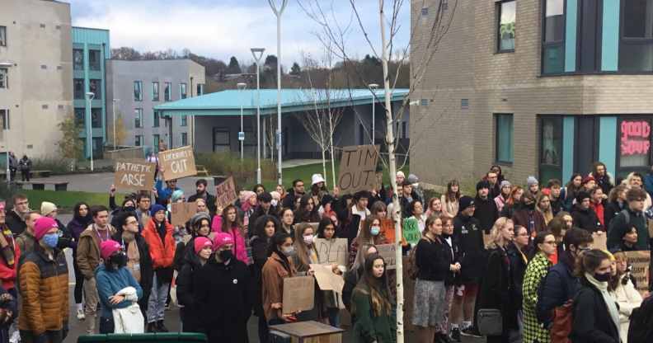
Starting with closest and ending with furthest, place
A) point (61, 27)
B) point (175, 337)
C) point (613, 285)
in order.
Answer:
point (175, 337), point (613, 285), point (61, 27)

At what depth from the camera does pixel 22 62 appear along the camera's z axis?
68.9 metres

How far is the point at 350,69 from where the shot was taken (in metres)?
11.9

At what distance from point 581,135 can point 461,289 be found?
38.9ft

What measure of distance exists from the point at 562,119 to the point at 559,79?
110cm

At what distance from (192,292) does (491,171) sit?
27.6ft

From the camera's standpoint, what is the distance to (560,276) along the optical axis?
7.46 metres

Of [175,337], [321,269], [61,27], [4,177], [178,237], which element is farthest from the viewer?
[61,27]

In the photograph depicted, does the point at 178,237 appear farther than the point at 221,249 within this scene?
Yes

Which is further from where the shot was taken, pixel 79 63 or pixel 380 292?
pixel 79 63

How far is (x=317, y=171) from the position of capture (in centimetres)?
5000

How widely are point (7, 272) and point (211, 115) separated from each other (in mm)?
46175

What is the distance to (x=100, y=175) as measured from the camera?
59.9m

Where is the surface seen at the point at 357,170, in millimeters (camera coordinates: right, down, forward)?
(481, -19, 12734)

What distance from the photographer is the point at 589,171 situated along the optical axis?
70.6 feet

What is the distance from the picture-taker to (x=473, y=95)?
27.0 meters

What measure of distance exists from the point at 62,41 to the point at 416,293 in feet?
228

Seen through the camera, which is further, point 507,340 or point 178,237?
point 178,237

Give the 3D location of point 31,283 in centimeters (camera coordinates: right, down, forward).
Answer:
(-305, 116, 848)

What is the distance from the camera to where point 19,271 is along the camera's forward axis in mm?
8562

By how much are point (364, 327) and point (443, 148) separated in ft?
71.1

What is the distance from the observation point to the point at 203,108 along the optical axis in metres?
54.2

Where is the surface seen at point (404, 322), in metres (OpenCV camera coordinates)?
(1.06, 2.07, 11.19)
